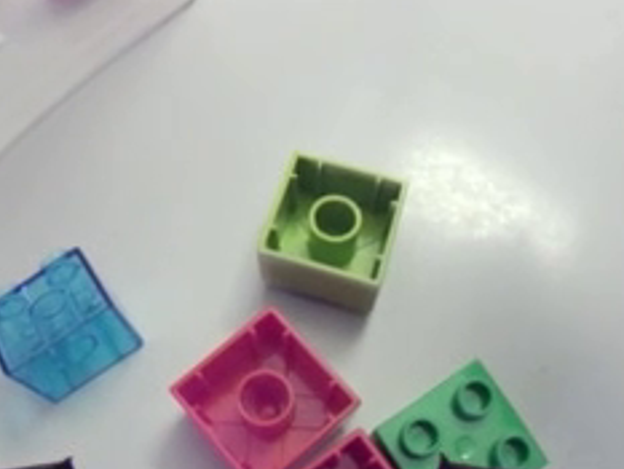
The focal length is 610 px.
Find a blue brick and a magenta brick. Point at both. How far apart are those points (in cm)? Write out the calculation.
Blue brick: at (54, 325), depth ≈ 13.9 cm
Magenta brick: at (263, 395), depth ≈ 14.2 cm
Difference across the image ≈ 5.2 cm
Depth difference = 14.2 - 13.9 = 0.3 cm
Distance = sqrt(difference across the image^2 + depth difference^2) = sqrt(5.2^2 + 0.3^2) = 5.2 cm
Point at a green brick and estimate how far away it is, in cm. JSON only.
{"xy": [459, 422], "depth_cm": 13.6}
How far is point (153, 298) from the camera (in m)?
0.172
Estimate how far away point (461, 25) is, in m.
0.199
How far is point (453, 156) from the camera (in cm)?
18.0
